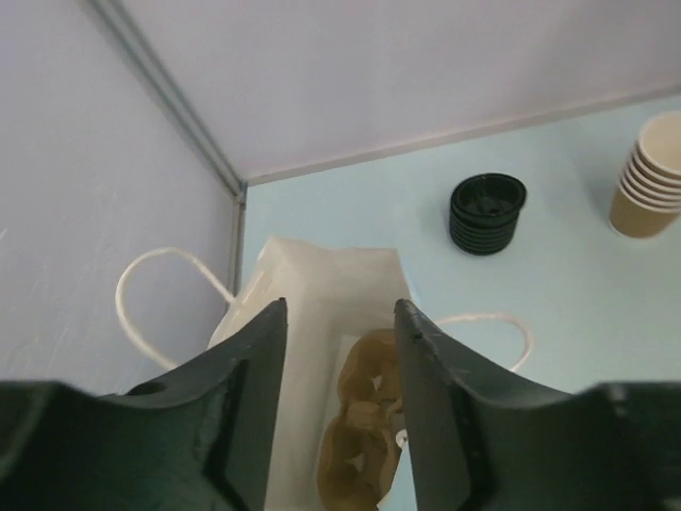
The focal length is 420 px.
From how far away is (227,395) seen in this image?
0.075m

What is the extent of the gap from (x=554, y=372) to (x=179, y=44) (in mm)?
632

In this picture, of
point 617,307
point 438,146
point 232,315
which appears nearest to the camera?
point 232,315

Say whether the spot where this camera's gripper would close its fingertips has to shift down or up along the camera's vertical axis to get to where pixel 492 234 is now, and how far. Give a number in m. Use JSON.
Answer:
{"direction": "up", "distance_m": 0.048}

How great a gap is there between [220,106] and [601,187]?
57.6 cm

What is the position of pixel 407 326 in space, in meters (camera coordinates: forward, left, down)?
(0.123, -0.019, 0.020)

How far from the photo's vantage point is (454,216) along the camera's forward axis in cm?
53.3

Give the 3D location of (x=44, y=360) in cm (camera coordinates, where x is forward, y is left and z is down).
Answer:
(35.1, 25.6, 8.7)

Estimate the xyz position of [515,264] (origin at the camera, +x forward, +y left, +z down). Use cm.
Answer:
(56.4, -23.3, 0.8)

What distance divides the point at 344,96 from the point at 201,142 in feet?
0.786

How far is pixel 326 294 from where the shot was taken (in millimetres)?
399

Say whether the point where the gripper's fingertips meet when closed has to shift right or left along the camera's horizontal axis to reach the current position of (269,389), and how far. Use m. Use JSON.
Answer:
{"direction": "left", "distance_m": 0.019}

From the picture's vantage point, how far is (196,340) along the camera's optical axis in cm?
58.0

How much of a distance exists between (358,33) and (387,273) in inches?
15.12

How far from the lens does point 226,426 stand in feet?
0.244

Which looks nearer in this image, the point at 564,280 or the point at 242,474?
the point at 242,474

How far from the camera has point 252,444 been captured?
94 mm

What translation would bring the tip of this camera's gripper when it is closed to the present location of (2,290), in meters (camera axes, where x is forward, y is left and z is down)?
(0.177, 0.269, 0.007)

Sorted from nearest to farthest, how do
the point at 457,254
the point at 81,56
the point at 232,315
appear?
1. the point at 232,315
2. the point at 81,56
3. the point at 457,254

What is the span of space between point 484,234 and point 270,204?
14.50 inches

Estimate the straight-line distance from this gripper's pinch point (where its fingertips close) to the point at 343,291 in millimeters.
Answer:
237

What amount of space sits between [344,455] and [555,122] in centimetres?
59.3

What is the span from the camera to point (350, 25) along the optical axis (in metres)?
0.543

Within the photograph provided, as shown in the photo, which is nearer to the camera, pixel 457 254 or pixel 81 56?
pixel 81 56

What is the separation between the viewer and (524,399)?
0.204 feet

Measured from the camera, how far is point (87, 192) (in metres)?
0.431

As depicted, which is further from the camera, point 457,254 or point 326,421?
point 457,254
